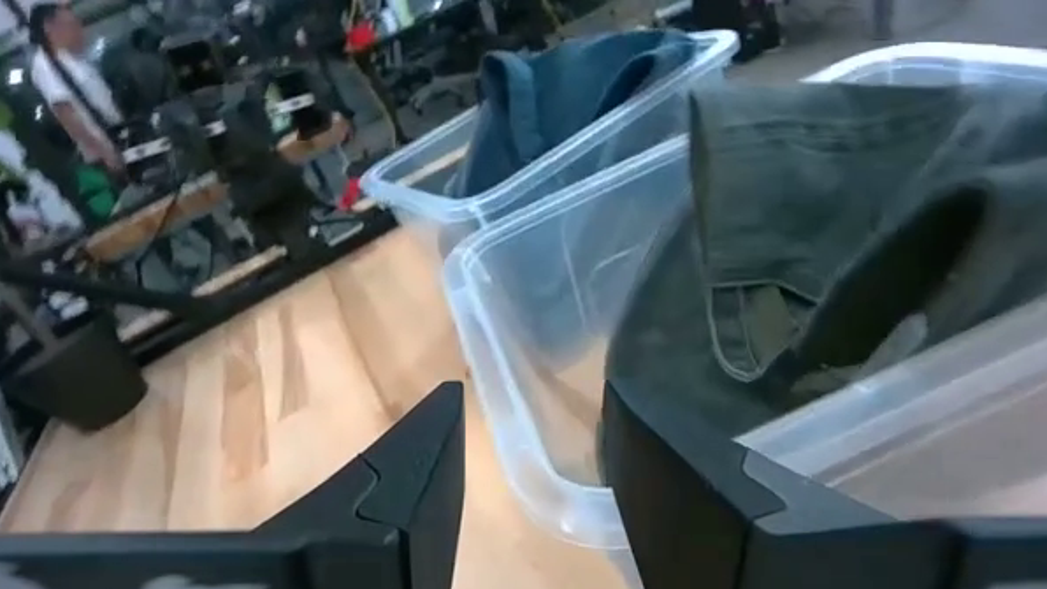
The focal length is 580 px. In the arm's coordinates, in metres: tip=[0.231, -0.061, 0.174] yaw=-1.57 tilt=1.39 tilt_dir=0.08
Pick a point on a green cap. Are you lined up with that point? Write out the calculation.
Green cap: pixel (828, 229)
Spot straight below the gripper: (608, 537)
Offset right in the image ~ 0.118 m
Offset up in the image ~ 0.155 m
Image right, in the arm's axes = (cos(yaw), sin(yaw)) = (cos(-1.57), sin(-1.57)) = (0.001, -1.000)
Image up, in the arm's axes = (-sin(yaw), cos(yaw)) = (1.000, 0.001)
Move = offset right * image right + offset up * image up = 0.118 * (0.001, -1.000) + 0.155 * (1.000, 0.001) = (0.155, -0.118) m
Target = tip + move = (0.231, -0.061) + (0.155, -0.118) = (0.386, -0.179) m
Length of the move = sqrt(0.155**2 + (-0.118)**2) = 0.195 m
Lined up (within 0.02 m)? 0.195 >= 0.02, so no
